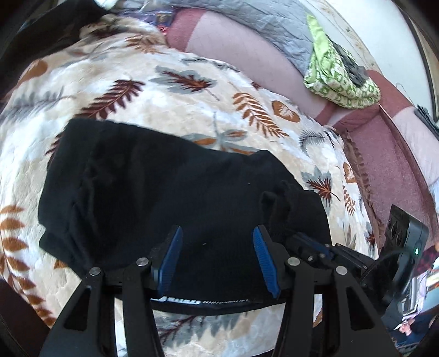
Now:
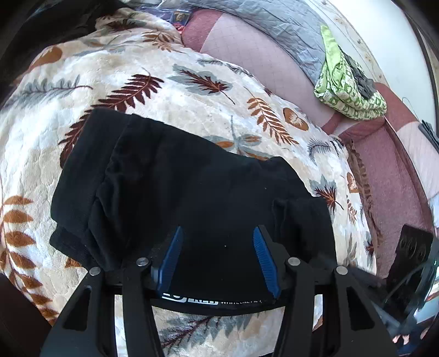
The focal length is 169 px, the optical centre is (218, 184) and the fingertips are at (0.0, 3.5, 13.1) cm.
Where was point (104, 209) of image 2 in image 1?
[81, 212]
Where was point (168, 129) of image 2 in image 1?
[141, 132]
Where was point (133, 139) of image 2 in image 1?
[107, 145]
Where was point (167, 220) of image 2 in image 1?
[144, 220]
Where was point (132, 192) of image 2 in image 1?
[108, 195]
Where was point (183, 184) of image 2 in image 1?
[158, 185]
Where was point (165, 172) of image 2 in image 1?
[139, 174]
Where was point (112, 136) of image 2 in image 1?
[86, 143]
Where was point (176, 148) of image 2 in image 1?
[150, 150]
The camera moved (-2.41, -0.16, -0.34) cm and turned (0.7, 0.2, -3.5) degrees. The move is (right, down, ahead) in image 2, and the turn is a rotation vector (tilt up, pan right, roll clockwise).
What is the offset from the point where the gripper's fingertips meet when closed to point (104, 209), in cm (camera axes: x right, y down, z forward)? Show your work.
Same point in image 1: (81, 212)
Lens distortion: too large to triangulate
Depth ≈ 9.7 cm
Right of the camera ≈ -7.9 cm
Down from the camera ≈ 1.7 cm
Offset = (right, down, depth) − fingertips = (-7.9, 1.7, 9.7) − (0.0, 3.5, 13.1) = (-7.9, -1.8, -3.4) cm
Between the fingers? no
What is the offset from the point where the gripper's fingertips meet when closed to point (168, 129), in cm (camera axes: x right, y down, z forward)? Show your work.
Same point in image 1: (141, 132)
Lens distortion: too large to triangulate
Depth ≈ 15.4 cm
Right of the camera ≈ -4.9 cm
Down from the camera ≈ -5.3 cm
Offset = (right, down, depth) − fingertips = (-4.9, -5.3, 15.4) − (0.0, 3.5, 13.1) = (-4.9, -8.8, 2.3) cm
Between the fingers? no
